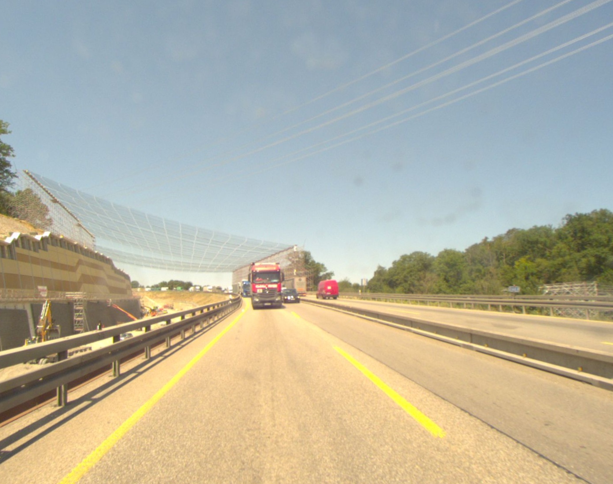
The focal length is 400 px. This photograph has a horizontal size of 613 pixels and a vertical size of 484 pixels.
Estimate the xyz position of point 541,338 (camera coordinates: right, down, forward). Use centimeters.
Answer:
(683, 289, 1220)

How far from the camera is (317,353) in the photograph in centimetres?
1012

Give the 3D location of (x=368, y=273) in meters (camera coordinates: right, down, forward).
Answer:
(7.73, 4.25, 52.77)

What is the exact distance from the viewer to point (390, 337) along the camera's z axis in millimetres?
13174

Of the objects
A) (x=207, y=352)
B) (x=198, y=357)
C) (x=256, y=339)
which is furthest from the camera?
(x=256, y=339)

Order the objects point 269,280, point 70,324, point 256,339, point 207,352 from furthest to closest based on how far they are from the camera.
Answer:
point 70,324 → point 269,280 → point 256,339 → point 207,352

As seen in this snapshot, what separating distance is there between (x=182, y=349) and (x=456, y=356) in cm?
741

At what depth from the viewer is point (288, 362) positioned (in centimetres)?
887

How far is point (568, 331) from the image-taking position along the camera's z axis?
13.4 meters

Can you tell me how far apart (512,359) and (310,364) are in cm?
401

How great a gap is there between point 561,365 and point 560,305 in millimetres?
13149

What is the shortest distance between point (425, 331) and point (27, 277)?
73957 millimetres

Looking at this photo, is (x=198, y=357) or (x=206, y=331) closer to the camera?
(x=198, y=357)

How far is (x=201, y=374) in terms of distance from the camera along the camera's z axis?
7.79 m

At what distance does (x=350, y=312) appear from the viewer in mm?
23483

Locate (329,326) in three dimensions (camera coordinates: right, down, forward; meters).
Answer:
(0.96, 3.71, 17.26)

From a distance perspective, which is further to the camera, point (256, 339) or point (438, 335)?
point (256, 339)

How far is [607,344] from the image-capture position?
1087cm

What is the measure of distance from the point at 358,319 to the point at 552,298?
860 cm

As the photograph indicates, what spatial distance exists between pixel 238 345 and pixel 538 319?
13.3m

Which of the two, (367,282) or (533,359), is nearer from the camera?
(533,359)

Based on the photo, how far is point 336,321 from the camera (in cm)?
1965

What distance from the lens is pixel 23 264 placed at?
2543 inches
